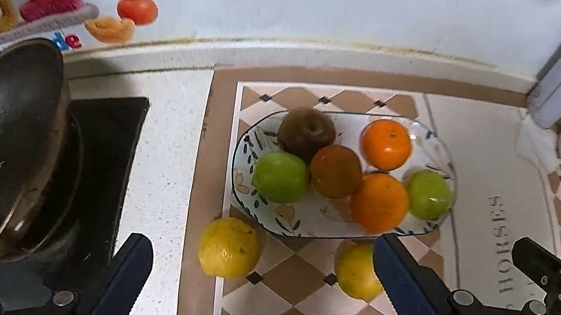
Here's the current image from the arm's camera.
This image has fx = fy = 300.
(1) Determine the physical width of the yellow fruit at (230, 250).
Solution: Width-wise, the yellow fruit at (230, 250) comes in at 59mm.
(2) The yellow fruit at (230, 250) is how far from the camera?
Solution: From where the picture was taken, the yellow fruit at (230, 250) is about 261mm away.
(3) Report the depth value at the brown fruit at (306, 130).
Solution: Relative to the camera, the brown fruit at (306, 130) sits at a depth of 312mm.
